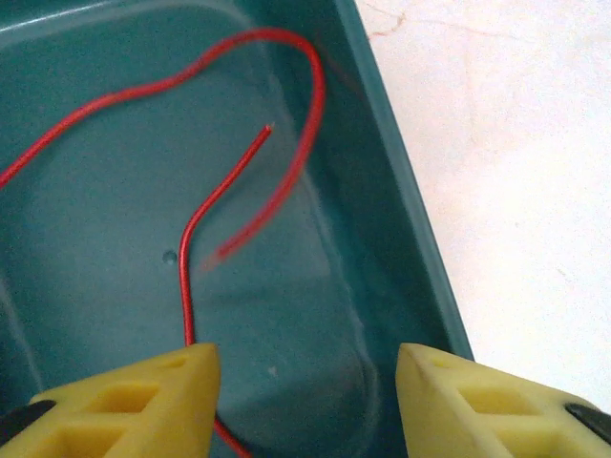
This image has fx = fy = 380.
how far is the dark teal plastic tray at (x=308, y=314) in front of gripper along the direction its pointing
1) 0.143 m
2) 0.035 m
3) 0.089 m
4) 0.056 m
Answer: 4
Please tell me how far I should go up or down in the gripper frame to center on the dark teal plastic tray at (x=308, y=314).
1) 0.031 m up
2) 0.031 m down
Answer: 2
